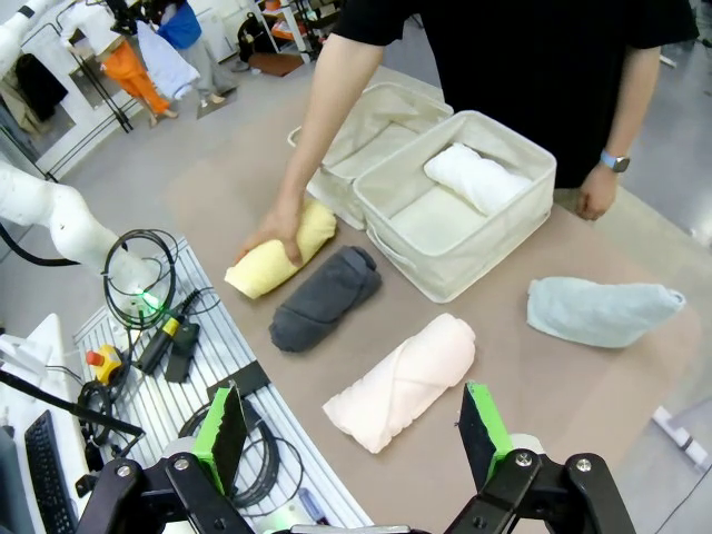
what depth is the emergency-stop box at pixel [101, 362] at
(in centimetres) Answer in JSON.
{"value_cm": 86.5}
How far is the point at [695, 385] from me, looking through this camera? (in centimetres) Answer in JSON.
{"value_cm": 115.2}
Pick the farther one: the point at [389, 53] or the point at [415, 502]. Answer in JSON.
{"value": "point at [389, 53]"}
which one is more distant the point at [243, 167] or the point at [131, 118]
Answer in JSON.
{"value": "point at [131, 118]"}
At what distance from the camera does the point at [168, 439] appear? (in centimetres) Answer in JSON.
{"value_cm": 79.0}
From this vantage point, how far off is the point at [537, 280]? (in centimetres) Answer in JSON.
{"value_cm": 59.0}
